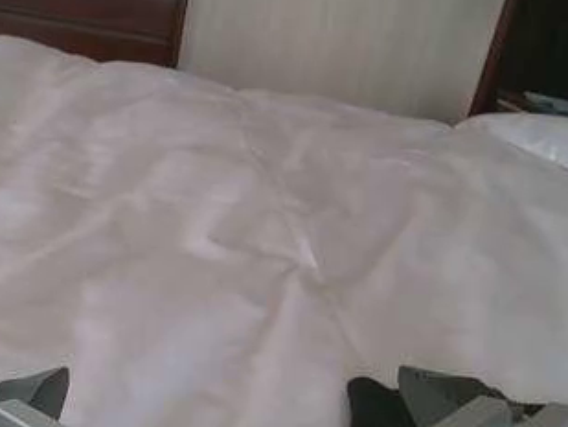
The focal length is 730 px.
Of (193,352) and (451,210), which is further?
(451,210)

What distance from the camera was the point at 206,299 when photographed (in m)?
0.567

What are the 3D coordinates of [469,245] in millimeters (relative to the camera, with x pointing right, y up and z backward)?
(204, -36, -838)

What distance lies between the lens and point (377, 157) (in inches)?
43.82

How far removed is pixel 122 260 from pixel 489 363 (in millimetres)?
305

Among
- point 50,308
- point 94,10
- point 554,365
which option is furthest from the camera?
point 94,10

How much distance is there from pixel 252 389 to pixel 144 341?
0.081 meters

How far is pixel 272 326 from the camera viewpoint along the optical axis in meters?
0.553

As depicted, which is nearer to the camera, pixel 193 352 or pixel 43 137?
pixel 193 352

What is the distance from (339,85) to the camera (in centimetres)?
360.9

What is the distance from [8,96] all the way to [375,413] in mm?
757

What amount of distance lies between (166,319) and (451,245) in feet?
1.329

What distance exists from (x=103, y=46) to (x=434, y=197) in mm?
2138

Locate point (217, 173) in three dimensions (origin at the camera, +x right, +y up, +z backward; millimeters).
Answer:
(-80, 47, -862)

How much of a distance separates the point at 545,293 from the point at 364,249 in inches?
7.11

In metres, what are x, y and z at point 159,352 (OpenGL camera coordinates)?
(-0.084, -0.093, -0.481)

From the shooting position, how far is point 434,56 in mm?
3666

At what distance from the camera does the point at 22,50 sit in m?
1.266

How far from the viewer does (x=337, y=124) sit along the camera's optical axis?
4.192ft

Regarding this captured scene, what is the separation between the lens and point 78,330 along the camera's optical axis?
0.476 metres

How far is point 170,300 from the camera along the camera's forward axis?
21.73 inches

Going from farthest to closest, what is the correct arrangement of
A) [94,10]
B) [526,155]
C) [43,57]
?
1. [94,10]
2. [526,155]
3. [43,57]

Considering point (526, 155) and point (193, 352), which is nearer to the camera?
point (193, 352)
